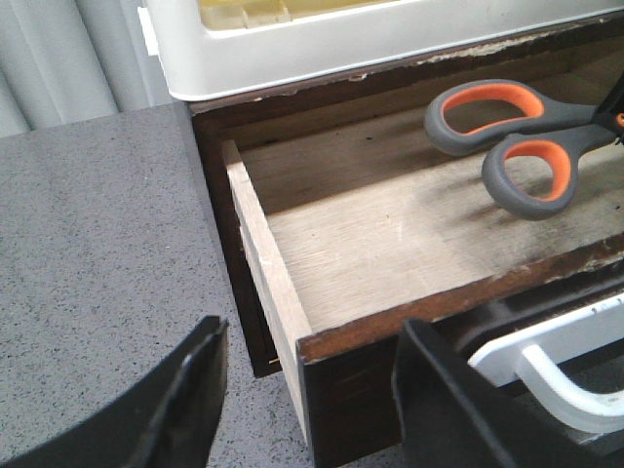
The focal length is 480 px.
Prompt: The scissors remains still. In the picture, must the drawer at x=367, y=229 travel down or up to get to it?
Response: Up.

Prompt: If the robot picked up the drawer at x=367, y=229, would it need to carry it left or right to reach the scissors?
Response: Right.

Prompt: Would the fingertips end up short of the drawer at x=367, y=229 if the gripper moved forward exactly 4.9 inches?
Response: Yep.

